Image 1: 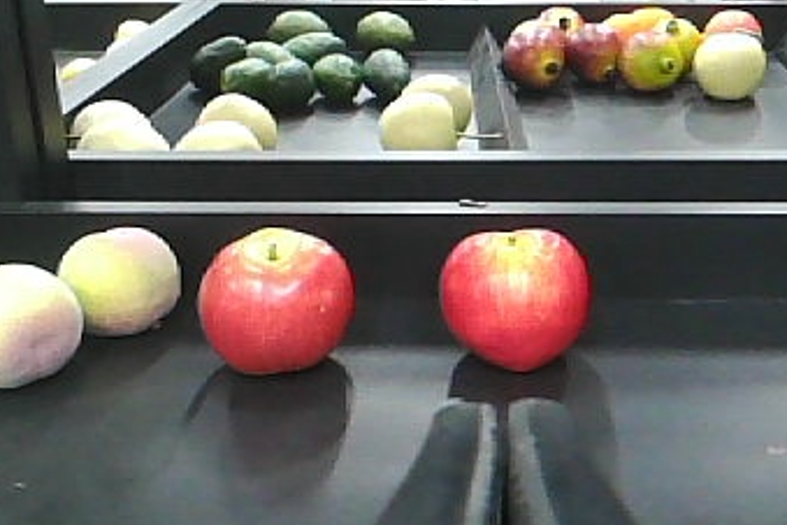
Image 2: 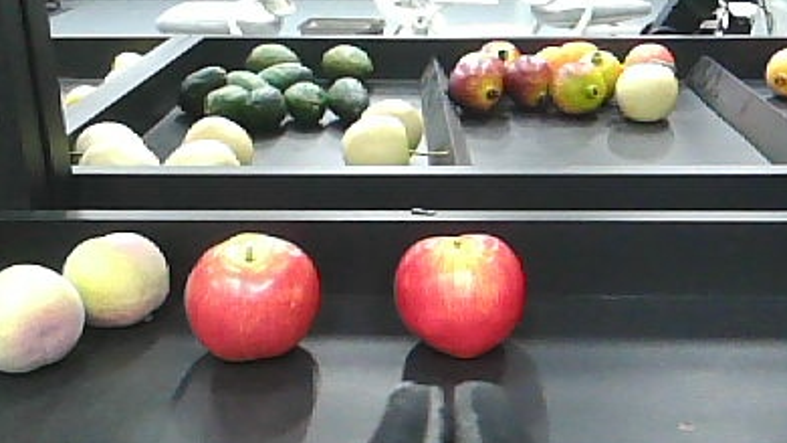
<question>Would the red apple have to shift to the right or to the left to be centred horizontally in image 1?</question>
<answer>Left.</answer>
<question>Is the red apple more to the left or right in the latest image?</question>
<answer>Left.</answer>
